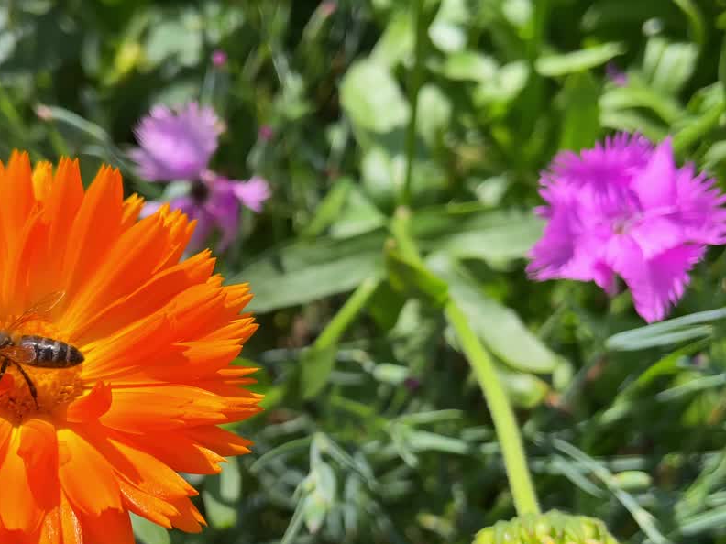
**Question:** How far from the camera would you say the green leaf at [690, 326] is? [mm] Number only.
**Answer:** 178

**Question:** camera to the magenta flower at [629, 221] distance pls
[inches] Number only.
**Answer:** 6.0

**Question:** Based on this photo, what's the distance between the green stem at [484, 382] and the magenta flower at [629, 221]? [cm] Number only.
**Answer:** 2.7

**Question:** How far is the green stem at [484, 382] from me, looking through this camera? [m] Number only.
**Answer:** 0.153

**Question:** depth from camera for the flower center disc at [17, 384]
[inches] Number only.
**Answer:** 6.3

